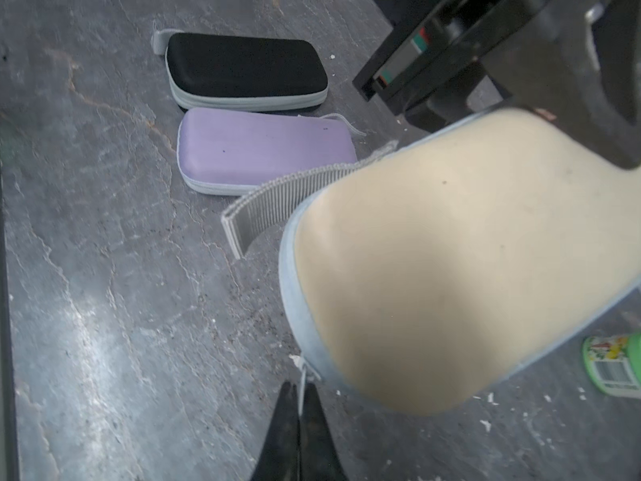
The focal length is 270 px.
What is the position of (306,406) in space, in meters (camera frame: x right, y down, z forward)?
(-0.005, 0.047, 0.081)

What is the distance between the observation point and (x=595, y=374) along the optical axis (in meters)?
0.321

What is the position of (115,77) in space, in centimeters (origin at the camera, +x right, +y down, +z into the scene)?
(-21.2, -15.7, 26.3)

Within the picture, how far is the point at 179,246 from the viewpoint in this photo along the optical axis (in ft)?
0.757

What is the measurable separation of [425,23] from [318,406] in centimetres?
12.2

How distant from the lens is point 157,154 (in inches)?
9.91

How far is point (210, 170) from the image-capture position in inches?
8.91

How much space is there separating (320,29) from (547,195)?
0.419 metres

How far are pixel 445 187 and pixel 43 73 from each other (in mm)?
366

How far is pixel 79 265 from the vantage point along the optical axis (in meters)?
0.200

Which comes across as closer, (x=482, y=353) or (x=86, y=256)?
(x=482, y=353)

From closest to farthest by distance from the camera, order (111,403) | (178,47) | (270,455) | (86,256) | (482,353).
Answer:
(270,455) < (482,353) < (111,403) < (86,256) < (178,47)

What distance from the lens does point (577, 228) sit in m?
0.097

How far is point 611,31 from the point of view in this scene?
3.96 inches

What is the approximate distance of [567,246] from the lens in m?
0.096

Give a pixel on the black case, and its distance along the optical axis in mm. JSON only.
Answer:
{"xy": [244, 65], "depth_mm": 278}

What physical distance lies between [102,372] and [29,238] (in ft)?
0.376

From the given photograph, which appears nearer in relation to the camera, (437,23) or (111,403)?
(437,23)
